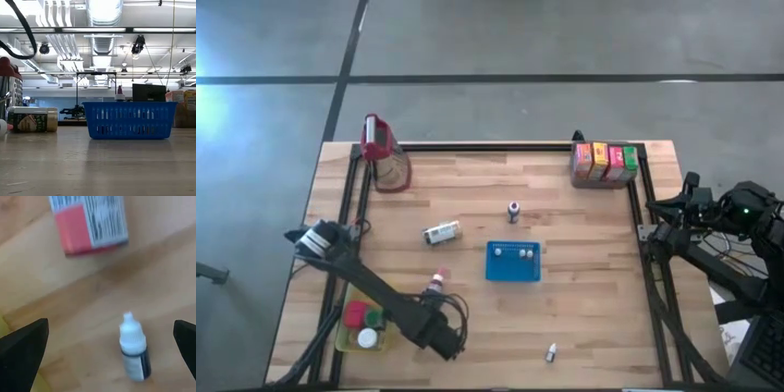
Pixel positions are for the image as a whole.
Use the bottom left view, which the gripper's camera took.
To reach the red-labelled bottle located at [90, 220], the hand has to go left.
In end-effector coordinates, the vertical delta from the gripper's pointing axis to the small white-capped dropper bottle located at [133, 350] is 19 mm down.
The camera is separated from the red-labelled bottle located at [90, 220] by 75 mm.
Laterally, the small white-capped dropper bottle located at [133, 350] lies away from the gripper tips by 15 mm to the right.
As shown by the wrist cam, the gripper reaches the red-labelled bottle located at [90, 220] in aim by moving up.
